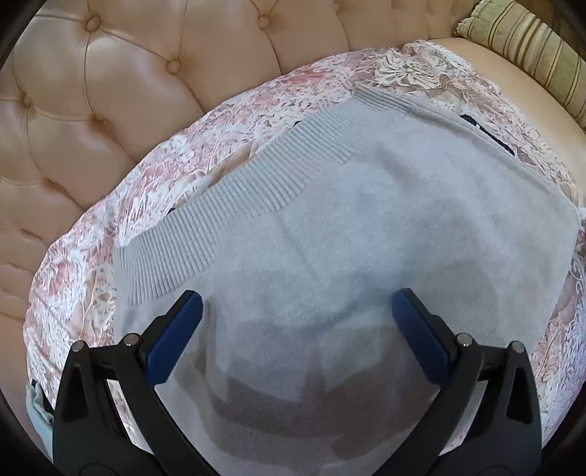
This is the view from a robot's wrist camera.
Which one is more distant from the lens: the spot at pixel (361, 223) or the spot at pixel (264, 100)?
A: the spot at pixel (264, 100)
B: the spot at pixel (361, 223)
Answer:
A
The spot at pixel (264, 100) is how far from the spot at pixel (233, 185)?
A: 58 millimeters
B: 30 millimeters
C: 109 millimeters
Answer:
C
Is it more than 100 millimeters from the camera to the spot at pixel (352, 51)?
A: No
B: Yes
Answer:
B
